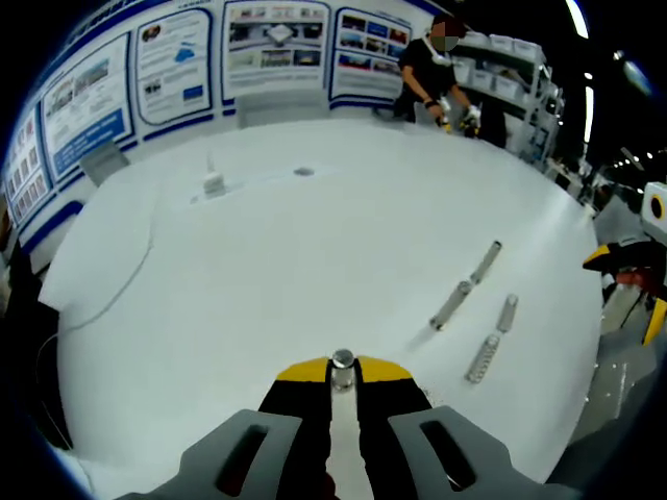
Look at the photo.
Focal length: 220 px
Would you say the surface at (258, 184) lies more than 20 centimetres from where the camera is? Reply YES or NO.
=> YES
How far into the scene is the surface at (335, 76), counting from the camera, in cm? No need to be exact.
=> Approximately 163 centimetres.
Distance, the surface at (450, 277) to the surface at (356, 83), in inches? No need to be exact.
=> I'd say 93 inches.
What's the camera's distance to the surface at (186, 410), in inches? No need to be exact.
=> 4 inches from the camera.
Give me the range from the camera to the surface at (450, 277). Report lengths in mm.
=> The surface at (450, 277) sits about 234 millimetres away.
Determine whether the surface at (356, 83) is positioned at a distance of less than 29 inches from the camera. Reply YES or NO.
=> NO
